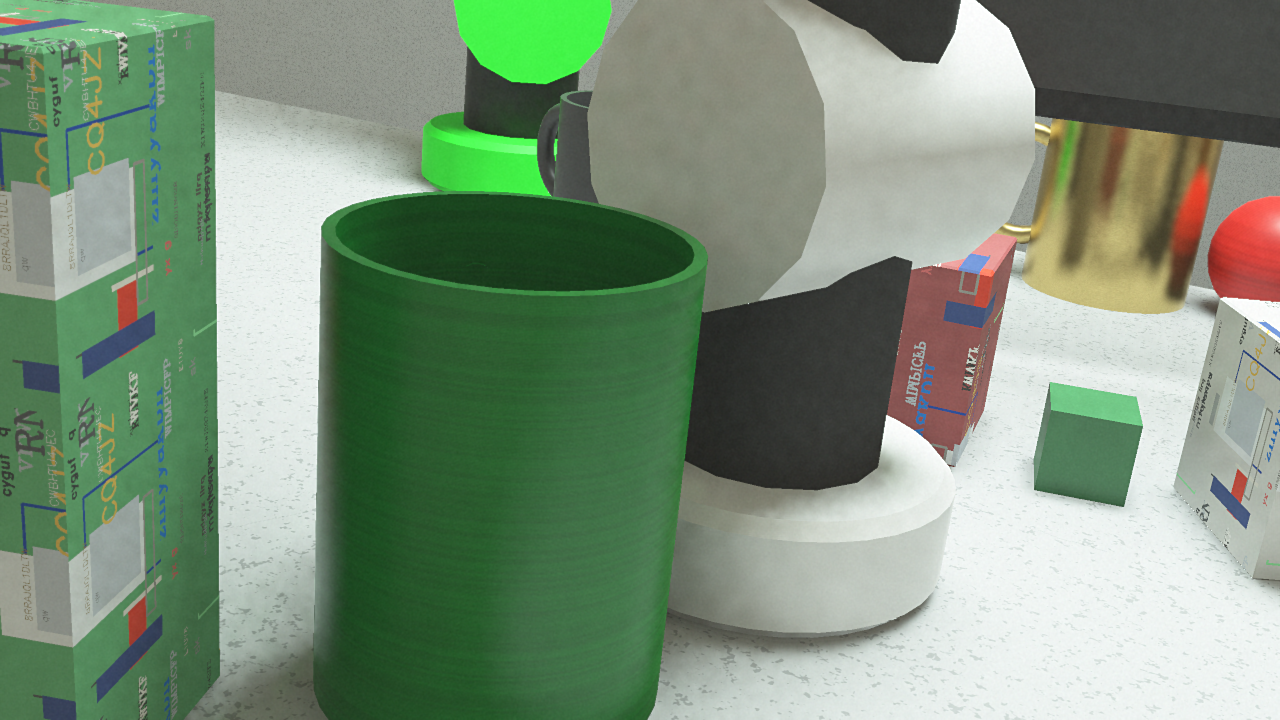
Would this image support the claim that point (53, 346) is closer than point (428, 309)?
Yes

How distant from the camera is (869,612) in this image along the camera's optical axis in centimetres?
37.1

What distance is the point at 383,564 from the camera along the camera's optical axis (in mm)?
290

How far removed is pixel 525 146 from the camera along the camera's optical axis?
787 millimetres

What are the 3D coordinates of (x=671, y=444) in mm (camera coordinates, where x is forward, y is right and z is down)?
(300, 7, 18)

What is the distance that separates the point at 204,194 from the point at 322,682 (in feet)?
0.377

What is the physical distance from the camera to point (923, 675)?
35.9cm

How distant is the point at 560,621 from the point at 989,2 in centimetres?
37.7

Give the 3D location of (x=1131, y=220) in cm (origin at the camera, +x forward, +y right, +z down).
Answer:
(69.1, 24.7, -7.0)

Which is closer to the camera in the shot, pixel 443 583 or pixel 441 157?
pixel 443 583

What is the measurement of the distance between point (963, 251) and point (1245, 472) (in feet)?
0.429

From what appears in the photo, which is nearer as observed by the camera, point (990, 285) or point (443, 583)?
point (443, 583)

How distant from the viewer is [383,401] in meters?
0.278

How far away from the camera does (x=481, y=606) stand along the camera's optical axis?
0.287 meters

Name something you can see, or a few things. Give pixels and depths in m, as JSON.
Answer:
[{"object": "block", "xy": [1087, 444], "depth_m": 0.470}]

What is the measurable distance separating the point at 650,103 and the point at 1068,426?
0.205 metres

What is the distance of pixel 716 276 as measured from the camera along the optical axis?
348 millimetres

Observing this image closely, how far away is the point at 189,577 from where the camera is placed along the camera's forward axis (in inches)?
11.90
